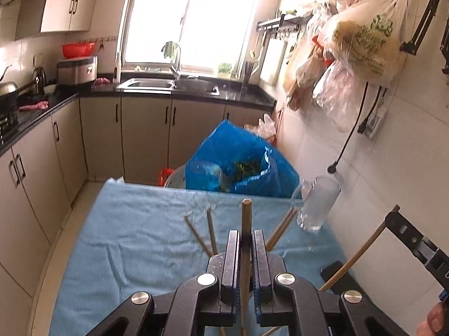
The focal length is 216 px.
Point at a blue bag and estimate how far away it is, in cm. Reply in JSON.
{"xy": [241, 167], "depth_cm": 94.3}
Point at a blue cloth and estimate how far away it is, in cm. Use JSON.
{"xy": [136, 251], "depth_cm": 41.5}
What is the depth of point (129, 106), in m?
1.251
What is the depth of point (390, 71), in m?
0.450
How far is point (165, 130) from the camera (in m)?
1.414
